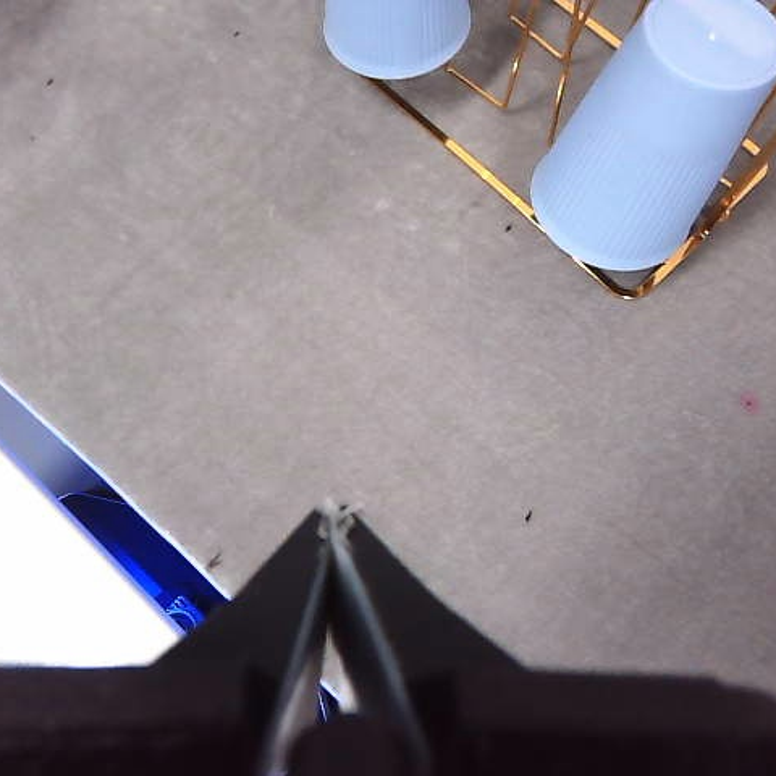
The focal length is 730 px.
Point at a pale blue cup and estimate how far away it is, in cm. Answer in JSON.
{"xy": [623, 185], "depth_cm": 32.1}
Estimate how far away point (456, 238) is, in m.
0.420
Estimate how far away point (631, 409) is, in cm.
38.8
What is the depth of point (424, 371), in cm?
39.7
